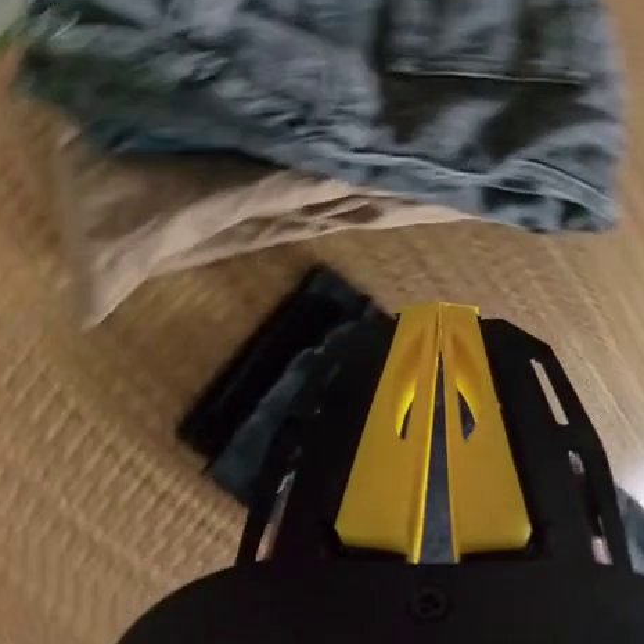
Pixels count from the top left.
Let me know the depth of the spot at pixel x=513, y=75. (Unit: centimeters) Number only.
16.8
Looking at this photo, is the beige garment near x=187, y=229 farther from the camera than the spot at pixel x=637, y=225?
No.
